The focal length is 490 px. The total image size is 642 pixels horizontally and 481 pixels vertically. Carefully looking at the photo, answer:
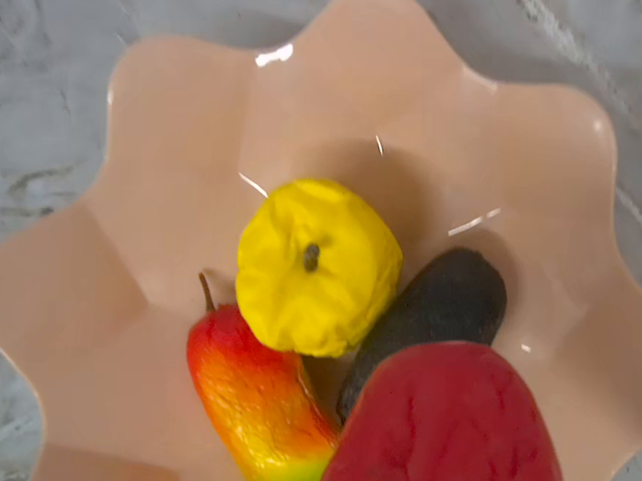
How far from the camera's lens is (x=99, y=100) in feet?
0.967

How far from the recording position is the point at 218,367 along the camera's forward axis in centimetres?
20.5

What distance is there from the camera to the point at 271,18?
284 millimetres

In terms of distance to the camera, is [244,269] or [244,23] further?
[244,23]

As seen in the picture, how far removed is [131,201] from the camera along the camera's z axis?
228 mm

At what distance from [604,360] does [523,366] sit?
4.2cm

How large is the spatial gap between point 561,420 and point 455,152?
0.118 metres

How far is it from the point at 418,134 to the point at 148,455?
0.170 m

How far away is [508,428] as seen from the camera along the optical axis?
7.7cm

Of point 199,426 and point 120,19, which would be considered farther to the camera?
point 120,19

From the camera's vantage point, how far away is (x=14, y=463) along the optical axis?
10.51 inches

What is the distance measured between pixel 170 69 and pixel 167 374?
119mm

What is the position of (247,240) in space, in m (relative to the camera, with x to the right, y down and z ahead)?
(-0.025, 0.001, 0.192)

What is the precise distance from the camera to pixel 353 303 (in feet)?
0.577

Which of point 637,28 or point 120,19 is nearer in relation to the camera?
point 637,28

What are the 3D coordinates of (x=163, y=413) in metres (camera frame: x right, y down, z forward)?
(-0.063, 0.069, 0.227)

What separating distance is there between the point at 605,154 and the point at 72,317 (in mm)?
216

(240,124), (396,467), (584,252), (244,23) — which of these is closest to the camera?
(396,467)

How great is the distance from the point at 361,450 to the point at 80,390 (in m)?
0.170

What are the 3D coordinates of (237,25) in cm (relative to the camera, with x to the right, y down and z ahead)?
(-4.0, -10.8, 28.7)

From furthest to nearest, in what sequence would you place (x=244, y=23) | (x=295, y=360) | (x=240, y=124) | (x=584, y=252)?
(x=244, y=23), (x=240, y=124), (x=295, y=360), (x=584, y=252)

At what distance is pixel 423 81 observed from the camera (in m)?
0.207

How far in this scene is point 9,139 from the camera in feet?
0.986
